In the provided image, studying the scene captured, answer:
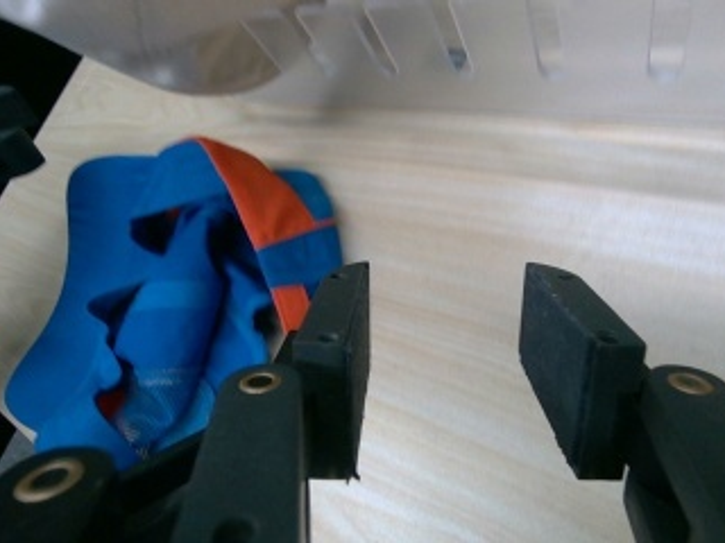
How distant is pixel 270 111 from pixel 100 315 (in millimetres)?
155

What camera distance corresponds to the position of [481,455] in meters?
0.17

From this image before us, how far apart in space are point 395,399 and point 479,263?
6.6 cm

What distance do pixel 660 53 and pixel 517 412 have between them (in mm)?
131

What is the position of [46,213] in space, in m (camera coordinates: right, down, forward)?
(-0.257, -0.047, 0.424)

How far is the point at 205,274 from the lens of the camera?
0.24 metres

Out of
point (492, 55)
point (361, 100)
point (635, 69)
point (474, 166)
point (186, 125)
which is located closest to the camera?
point (635, 69)

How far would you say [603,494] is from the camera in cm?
15.0

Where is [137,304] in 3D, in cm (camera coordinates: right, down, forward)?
(-10.8, 1.6, 24.6)

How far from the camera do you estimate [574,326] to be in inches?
2.89

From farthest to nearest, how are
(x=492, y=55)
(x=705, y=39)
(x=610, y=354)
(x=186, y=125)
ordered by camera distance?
(x=186, y=125)
(x=492, y=55)
(x=705, y=39)
(x=610, y=354)

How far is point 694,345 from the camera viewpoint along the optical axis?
15.1cm

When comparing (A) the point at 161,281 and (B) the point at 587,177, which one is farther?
(A) the point at 161,281

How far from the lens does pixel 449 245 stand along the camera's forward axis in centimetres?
21.2

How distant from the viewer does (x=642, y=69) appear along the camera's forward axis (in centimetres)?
16.1

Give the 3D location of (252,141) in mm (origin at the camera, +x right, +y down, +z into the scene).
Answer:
(-68, -82, 315)

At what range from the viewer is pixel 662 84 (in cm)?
16.4

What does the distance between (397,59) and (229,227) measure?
0.12m

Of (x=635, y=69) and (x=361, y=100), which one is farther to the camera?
(x=361, y=100)

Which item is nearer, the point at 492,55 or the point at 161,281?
the point at 492,55

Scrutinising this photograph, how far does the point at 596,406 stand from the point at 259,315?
19.2cm

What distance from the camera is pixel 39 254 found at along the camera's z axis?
0.40 meters

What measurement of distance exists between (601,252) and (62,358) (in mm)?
308
